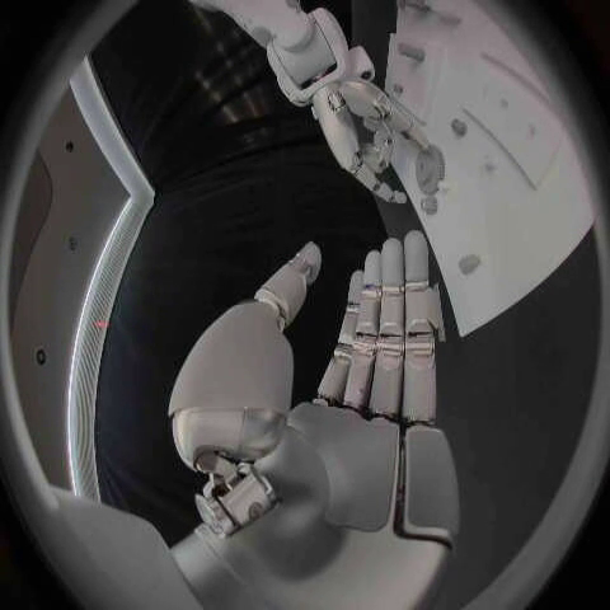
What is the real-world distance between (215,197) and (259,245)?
584 millimetres

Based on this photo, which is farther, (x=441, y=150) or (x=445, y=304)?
(x=445, y=304)

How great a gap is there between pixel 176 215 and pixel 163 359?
0.891 meters

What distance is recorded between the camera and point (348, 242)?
0.803 m

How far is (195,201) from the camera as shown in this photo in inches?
41.21

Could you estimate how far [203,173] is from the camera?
3.911 feet

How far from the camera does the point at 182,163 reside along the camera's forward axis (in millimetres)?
1123

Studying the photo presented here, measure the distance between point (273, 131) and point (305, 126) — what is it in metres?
0.265

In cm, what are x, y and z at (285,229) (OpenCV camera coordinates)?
(-11.5, -30.6, 85.1)

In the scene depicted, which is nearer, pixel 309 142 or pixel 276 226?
pixel 276 226

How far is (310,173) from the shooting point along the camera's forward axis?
103.5 centimetres

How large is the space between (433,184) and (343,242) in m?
0.630

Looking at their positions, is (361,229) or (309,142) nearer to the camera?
(361,229)

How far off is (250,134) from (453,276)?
5.249 ft

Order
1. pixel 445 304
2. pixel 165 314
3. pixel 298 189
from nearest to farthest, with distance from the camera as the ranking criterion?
pixel 445 304, pixel 165 314, pixel 298 189

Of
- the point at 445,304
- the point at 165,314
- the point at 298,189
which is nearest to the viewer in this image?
the point at 445,304

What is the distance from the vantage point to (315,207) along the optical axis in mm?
901

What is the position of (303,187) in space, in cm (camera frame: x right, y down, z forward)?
(-3.0, -57.4, 97.8)

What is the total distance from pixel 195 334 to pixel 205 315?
0.268ft

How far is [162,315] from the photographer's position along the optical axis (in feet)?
2.324

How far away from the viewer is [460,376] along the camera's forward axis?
195 mm

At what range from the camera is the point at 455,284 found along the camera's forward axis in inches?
7.45

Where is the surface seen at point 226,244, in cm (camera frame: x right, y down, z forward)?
(-42.8, -25.4, 84.5)
